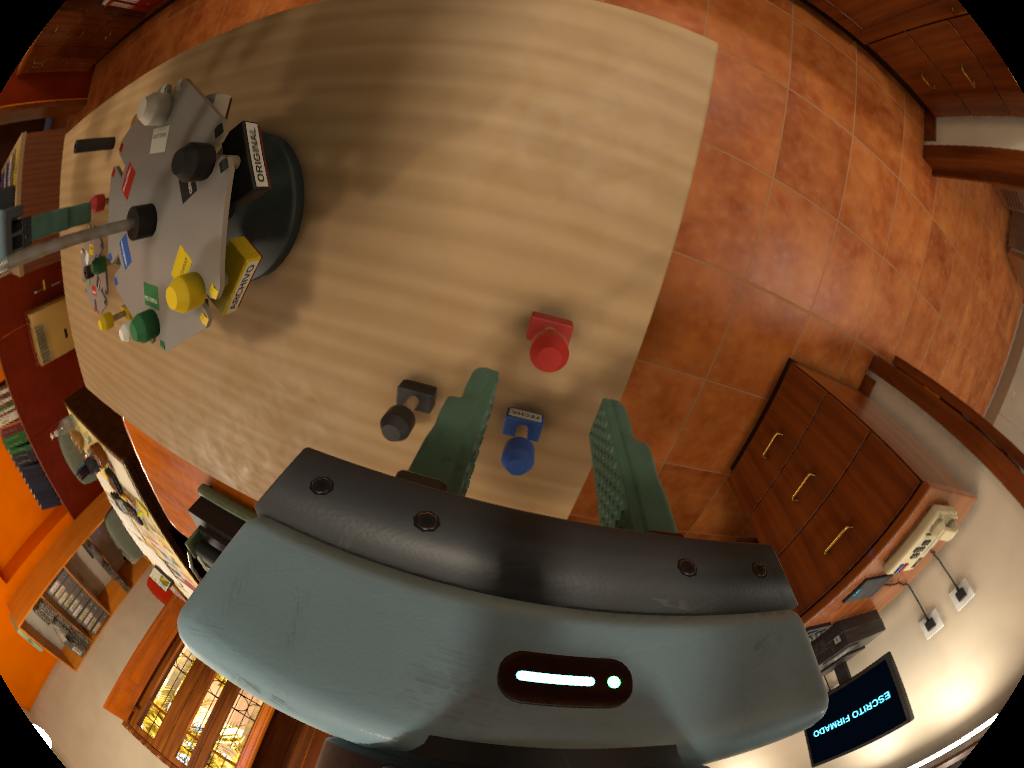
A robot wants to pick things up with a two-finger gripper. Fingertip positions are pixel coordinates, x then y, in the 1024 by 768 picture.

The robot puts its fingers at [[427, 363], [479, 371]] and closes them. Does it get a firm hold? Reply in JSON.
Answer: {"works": false, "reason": "misses"}

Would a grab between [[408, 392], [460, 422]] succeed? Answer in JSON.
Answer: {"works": false, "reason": "finger_hits_object"}

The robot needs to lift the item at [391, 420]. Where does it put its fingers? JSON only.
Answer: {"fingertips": [[384, 392], [431, 425]]}

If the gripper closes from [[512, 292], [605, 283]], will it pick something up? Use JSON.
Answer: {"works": false, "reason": "misses"}

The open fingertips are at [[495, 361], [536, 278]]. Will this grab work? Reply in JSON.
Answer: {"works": false, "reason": "slips"}

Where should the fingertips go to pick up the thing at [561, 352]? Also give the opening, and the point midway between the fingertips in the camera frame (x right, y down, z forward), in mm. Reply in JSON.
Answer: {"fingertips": [[516, 338], [584, 340]], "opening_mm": 44, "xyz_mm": [24, -28, 223]}

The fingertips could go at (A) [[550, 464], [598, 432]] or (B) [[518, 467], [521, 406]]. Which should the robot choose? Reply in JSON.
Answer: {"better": "B", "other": "misses"}

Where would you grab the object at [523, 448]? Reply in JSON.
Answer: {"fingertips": [[499, 455], [543, 421]]}

